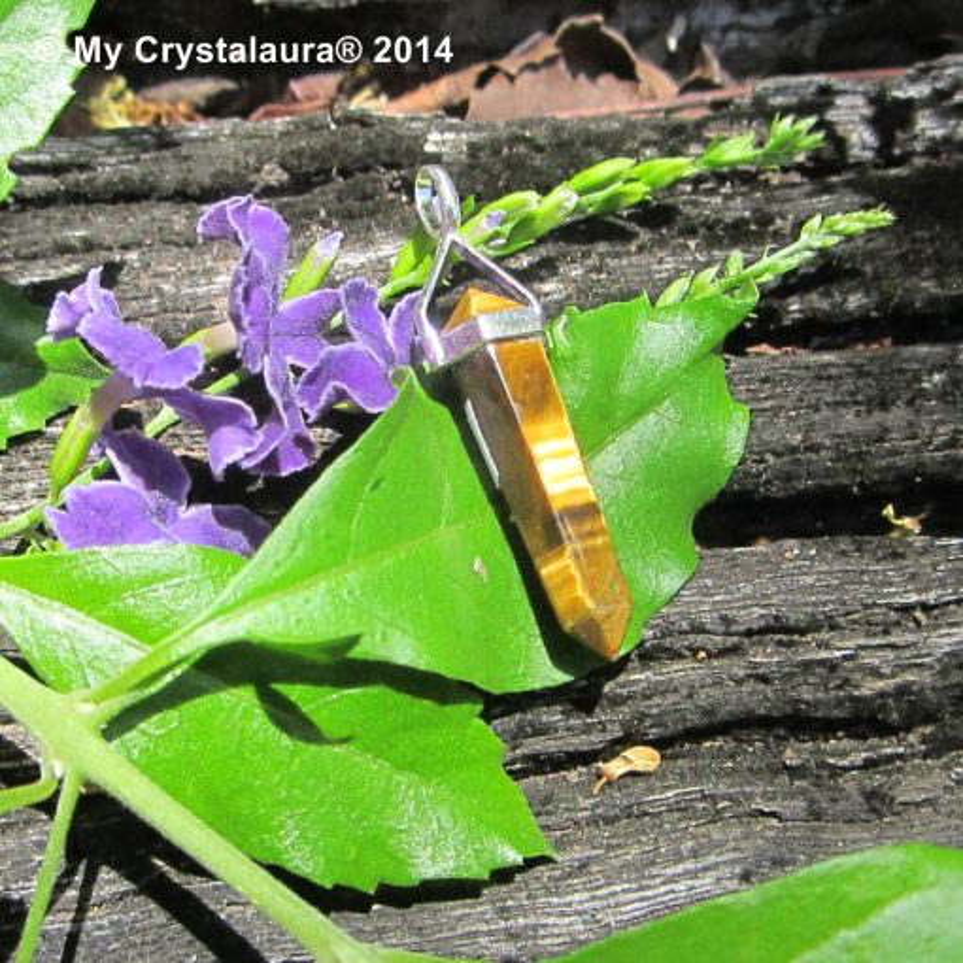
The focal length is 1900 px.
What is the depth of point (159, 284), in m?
0.191
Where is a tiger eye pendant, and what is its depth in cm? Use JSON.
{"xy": [529, 444], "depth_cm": 16.2}
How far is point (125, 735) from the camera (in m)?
0.155
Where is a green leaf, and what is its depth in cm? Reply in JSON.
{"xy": [450, 535], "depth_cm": 15.9}
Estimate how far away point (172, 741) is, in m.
0.156
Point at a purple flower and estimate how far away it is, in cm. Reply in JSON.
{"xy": [272, 323], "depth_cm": 16.4}
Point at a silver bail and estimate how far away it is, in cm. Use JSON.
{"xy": [456, 244], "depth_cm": 17.1}
